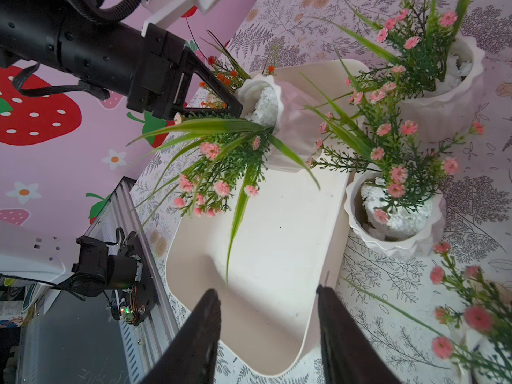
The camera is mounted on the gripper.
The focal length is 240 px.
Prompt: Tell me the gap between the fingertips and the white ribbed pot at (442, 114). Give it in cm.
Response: It's 25.8 centimetres.

